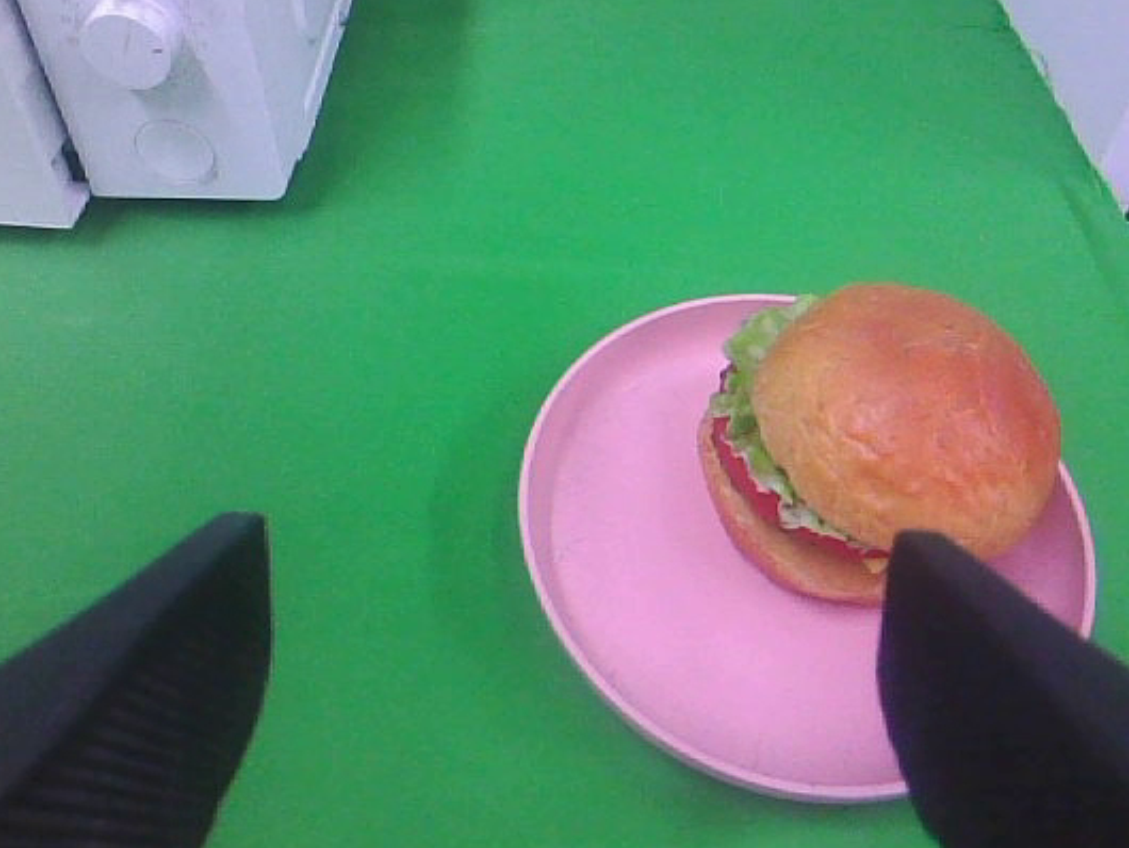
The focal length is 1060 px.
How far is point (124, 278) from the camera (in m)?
0.501
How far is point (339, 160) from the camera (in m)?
0.564
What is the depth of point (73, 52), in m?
0.463
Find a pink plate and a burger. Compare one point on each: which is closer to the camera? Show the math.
Pink plate: pixel (631, 582), depth ~ 38.2 cm
Burger: pixel (887, 437), depth ~ 32.8 cm
Depths: 32.8 < 38.2
Closer: burger
